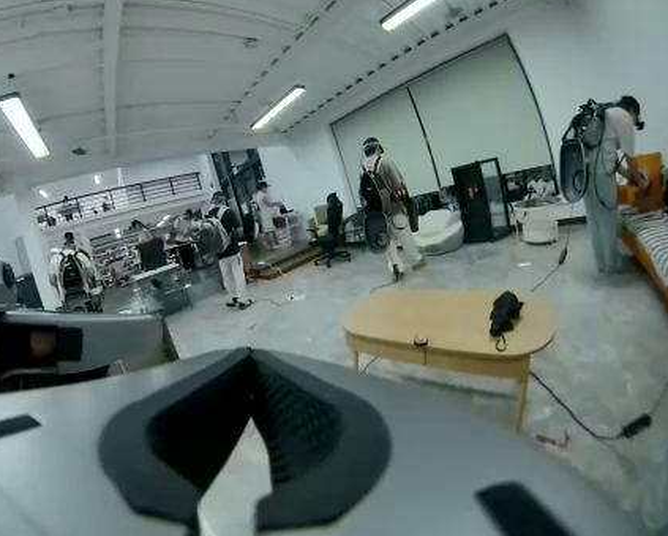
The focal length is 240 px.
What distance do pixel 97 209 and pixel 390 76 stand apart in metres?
6.449

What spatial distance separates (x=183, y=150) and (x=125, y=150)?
0.957 meters

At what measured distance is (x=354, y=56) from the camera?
2572 millimetres

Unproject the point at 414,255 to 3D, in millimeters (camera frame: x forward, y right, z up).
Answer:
(2863, 937, 134)

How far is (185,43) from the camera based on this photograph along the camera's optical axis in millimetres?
1247

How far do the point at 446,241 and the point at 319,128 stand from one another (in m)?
3.153

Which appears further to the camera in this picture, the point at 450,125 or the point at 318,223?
the point at 318,223

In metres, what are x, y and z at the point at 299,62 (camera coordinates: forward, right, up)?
(2.140, -0.242, 2.305)

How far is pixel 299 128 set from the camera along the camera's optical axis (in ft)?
15.098

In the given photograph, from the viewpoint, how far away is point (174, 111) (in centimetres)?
219.8

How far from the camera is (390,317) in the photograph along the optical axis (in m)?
1.216

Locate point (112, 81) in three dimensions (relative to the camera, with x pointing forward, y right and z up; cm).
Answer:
(102.3, -168.8, 152.3)

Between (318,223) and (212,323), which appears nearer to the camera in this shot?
(212,323)

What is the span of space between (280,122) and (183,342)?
13.893ft

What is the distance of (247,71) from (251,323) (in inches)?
114.34

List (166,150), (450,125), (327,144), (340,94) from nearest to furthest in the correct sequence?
(166,150) → (450,125) → (340,94) → (327,144)

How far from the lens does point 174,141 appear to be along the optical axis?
113.13 inches

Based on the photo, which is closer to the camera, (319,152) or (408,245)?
(408,245)

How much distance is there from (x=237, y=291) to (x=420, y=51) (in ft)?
14.031

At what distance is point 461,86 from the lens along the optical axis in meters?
2.860

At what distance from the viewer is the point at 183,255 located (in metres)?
4.751

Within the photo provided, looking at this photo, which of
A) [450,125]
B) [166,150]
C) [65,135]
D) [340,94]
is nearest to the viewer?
[65,135]

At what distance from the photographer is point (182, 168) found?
4.736 metres
